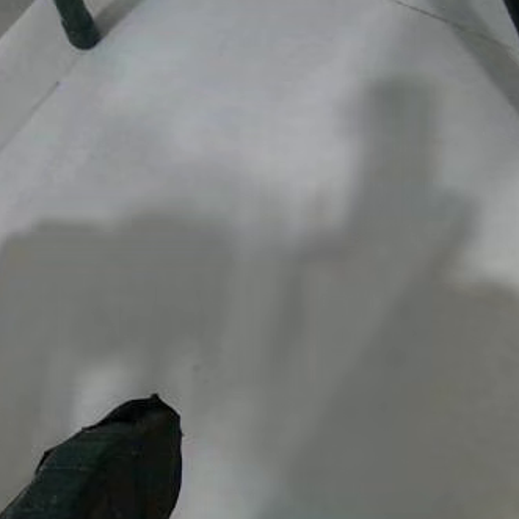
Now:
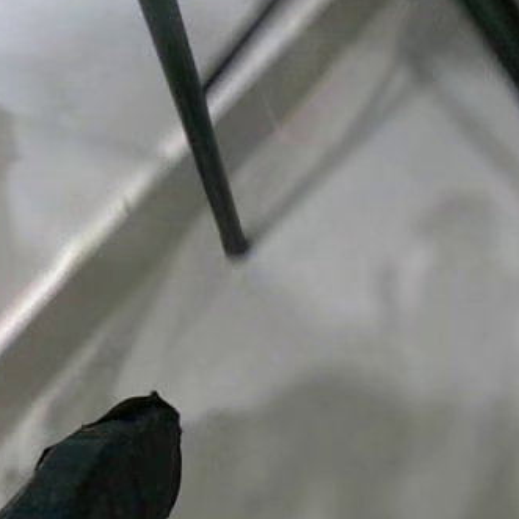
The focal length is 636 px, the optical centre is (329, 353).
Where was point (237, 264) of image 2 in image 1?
[83, 57]
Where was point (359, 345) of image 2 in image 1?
[225, 149]
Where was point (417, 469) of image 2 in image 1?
[285, 283]
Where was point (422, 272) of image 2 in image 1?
[299, 65]
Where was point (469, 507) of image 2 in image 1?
[339, 321]
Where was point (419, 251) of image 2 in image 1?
[296, 41]
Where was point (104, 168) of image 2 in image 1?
out of view
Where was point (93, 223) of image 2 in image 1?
out of view
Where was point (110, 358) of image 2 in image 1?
out of view
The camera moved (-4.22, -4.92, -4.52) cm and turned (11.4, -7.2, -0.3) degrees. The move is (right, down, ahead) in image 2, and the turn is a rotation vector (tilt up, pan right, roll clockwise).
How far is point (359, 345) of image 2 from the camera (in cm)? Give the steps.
Same point in image 1: (225, 149)
Lens distortion: small
Corrected for the turn = (225, 149) rotated by (-11.4, 7.2, 0.3) degrees = (309, 283)
Shift in y = 283 − 345 = -62 px
Pixels from centre = 283 − 353 = -70 px
Depth = (focal length × move down − pixels from centre × move ahead) ÷ shift = (636 × (-4.92) − (-70) × (-4.52)) ÷ (-62) = (-3129.12 − 316.4) ÷ (-62) = -3445.52 ÷ (-62) = 55.6 cm
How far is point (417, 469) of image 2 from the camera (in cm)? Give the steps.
Same point in image 1: (285, 283)
Lens distortion: small
Corrected for the turn = (285, 283) rotated by (-11.4, 7.2, 0.3) degrees = (365, 410)
Shift in y = 410 − 469 = -59 px
Pixels from centre = 410 − 353 = 57 px
Depth = (focal length × move down − pixels from centre × move ahead) ÷ shift = (636 × (-4.92) − 57 × (-4.52)) ÷ (-59) = (-3129.12 − (-257.64)) ÷ (-59) = -2871.48 ÷ (-59) = 48.7 cm
